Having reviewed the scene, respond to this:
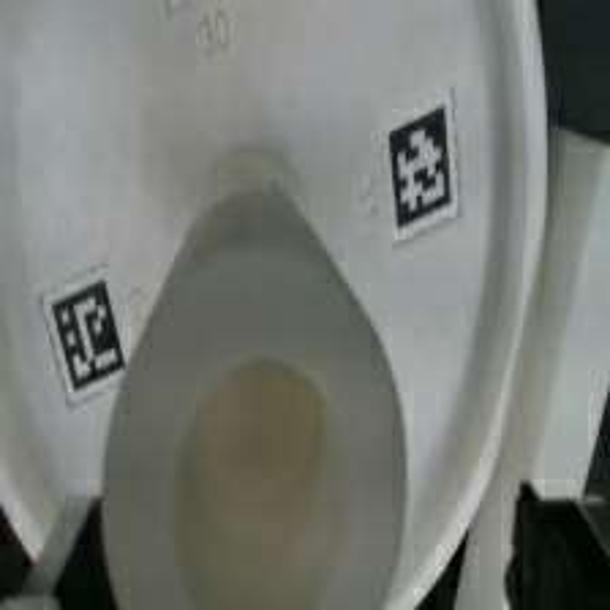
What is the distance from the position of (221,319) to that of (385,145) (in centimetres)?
10.0

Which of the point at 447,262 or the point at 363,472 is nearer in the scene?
the point at 363,472

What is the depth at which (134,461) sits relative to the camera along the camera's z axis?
0.072 metres

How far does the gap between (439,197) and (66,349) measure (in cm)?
14.1

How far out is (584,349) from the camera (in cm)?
14.9

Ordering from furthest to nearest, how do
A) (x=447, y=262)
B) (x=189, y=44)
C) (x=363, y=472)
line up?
(x=447, y=262)
(x=189, y=44)
(x=363, y=472)

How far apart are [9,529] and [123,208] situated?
9.4 centimetres

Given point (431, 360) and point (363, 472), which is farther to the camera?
point (431, 360)

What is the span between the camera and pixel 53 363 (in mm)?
160

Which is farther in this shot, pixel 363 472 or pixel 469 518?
pixel 469 518

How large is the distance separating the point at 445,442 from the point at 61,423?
15.0 cm

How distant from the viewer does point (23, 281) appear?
0.152 m

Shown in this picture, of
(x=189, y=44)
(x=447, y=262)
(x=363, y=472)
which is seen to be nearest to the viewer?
(x=363, y=472)

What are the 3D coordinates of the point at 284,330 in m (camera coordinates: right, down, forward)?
(-0.004, 0.003, 0.071)

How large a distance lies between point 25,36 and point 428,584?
18.2 centimetres

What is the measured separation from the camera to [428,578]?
174 millimetres

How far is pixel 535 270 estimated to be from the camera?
6.08 inches

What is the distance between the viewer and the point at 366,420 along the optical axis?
7.7cm

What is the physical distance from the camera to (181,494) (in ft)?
0.253

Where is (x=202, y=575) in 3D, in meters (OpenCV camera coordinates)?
(-0.020, 0.029, 0.080)

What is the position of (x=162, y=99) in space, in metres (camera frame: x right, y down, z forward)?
(-0.050, -0.038, 0.146)

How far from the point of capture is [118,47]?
0.142 meters
